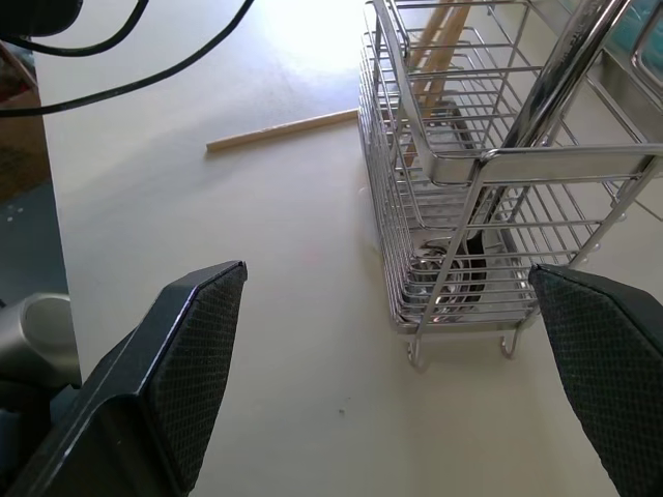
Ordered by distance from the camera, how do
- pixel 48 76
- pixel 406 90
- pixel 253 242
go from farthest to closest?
pixel 48 76
pixel 253 242
pixel 406 90

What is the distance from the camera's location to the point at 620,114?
0.148 meters

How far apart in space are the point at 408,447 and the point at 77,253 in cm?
25.2

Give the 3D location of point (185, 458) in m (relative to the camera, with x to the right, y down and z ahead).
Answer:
(-0.023, 0.034, 0.066)

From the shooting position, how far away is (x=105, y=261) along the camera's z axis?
282mm

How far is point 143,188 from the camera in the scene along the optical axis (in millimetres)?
324

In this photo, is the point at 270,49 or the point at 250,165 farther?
the point at 270,49

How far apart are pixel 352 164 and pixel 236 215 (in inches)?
4.12

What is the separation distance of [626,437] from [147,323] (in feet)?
0.268

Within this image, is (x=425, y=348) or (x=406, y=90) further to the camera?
(x=425, y=348)

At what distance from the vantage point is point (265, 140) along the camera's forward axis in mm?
357

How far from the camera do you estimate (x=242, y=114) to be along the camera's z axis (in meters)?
0.380

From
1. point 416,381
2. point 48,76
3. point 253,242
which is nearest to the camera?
point 416,381

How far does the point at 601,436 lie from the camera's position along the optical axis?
2.87 inches

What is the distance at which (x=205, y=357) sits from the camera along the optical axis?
0.076 m

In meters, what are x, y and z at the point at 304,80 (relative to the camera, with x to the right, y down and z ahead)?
(-0.022, -0.172, 0.414)

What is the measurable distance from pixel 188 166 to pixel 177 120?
0.219ft

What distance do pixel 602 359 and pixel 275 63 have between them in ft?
1.425

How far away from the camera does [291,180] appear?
32.6 cm

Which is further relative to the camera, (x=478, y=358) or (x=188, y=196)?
(x=188, y=196)

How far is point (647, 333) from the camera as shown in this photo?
0.210ft

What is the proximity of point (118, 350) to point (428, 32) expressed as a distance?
0.901ft

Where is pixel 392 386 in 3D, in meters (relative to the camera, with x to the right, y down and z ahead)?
(0.036, 0.075, 0.223)
